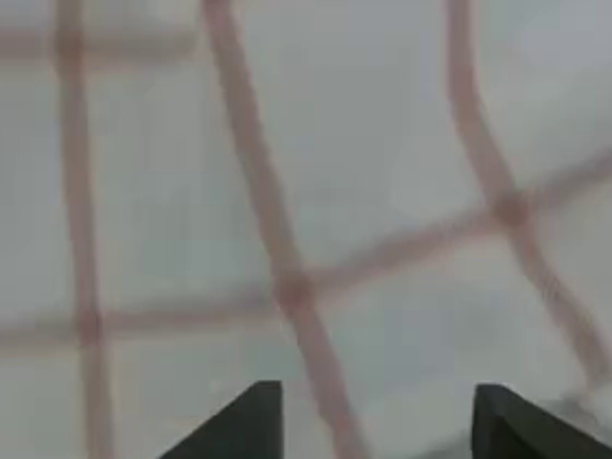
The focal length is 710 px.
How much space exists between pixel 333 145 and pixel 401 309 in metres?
0.042

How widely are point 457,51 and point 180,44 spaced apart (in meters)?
0.067

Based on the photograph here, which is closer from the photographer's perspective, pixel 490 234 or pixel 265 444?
pixel 265 444

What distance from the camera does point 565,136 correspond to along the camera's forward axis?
0.556 feet

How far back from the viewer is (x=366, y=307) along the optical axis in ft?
0.537

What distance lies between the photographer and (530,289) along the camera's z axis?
0.163 metres

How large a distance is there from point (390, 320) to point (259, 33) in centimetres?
7.6

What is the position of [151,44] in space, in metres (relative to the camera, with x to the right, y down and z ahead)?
(-0.037, -0.044, 0.177)

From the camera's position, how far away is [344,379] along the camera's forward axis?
16.1cm

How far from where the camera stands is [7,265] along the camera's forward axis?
0.168 meters

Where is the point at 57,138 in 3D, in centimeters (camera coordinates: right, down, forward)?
(-6.0, -2.1, 17.3)

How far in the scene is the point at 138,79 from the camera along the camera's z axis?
176mm

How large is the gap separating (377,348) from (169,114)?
74mm

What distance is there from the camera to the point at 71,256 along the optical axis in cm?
16.8

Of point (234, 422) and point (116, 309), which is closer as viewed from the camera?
point (234, 422)

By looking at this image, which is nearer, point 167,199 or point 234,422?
point 234,422

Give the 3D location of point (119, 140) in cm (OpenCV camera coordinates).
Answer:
(-4.5, -2.1, 17.3)

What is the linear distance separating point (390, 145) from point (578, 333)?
6.2 centimetres

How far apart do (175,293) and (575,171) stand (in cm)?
9.8

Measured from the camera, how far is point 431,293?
0.164 m

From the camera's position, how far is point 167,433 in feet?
0.524
